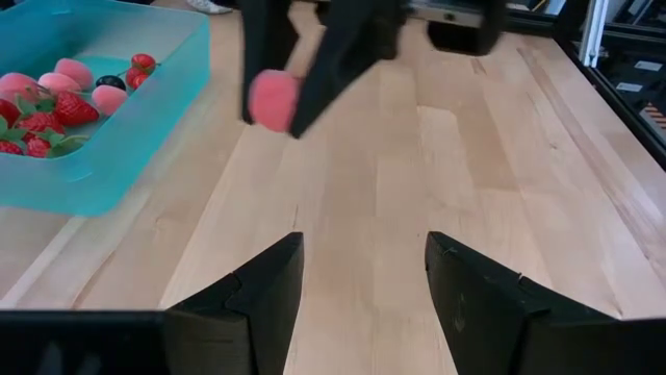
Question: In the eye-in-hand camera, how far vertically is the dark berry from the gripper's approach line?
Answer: Up by 0.046 meters.

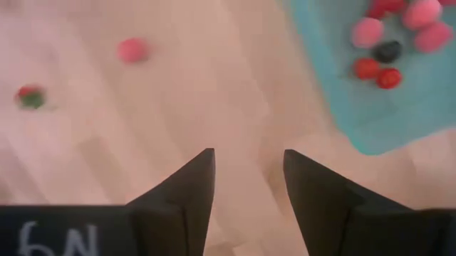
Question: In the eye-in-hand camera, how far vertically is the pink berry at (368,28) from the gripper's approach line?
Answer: Up by 0.071 meters.

